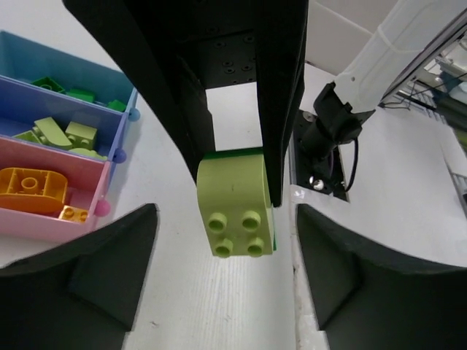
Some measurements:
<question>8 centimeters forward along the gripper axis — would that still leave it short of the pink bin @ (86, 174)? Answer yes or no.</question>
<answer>yes</answer>
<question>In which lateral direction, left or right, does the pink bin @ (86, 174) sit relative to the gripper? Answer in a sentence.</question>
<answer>To grasp the pink bin @ (86, 174), the jaws have to slide left.</answer>
